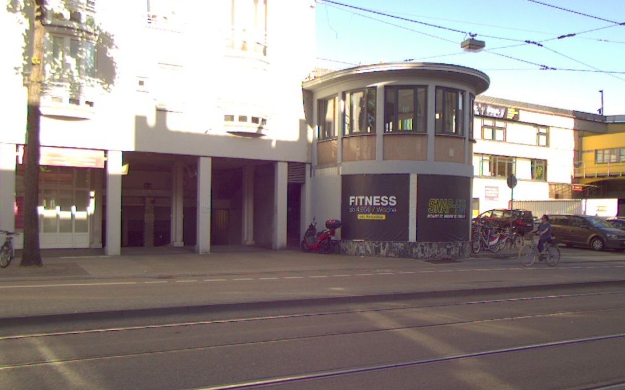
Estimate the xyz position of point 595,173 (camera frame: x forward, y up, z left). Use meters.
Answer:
(53.00, 1.87, -25.88)

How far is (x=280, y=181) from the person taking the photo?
2265 centimetres

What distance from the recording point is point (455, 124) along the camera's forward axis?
21470 millimetres

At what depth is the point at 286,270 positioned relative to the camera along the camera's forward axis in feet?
50.7

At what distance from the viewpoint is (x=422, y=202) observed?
20.5m

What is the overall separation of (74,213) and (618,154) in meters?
47.6

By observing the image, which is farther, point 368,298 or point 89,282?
point 89,282

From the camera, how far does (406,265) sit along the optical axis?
55.9ft

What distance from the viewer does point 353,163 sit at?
21110 millimetres

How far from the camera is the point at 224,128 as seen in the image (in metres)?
21.4

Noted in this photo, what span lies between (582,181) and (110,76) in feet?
159

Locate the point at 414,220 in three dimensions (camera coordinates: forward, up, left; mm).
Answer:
(20407, -893, -3632)

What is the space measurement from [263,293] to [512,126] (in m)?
45.7

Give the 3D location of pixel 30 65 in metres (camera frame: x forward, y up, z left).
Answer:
(14.80, 3.29, 7.46)

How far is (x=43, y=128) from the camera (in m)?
18.0

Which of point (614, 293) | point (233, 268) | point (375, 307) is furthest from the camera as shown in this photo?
point (233, 268)

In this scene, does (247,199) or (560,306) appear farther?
(247,199)

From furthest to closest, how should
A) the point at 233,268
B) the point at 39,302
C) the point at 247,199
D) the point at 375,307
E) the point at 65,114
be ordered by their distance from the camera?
the point at 247,199
the point at 65,114
the point at 233,268
the point at 375,307
the point at 39,302

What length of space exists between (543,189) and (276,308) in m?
48.3

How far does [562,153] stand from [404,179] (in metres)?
38.9

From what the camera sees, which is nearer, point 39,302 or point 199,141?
point 39,302

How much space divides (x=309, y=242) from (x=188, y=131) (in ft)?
20.0

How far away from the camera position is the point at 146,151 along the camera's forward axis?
72.4ft
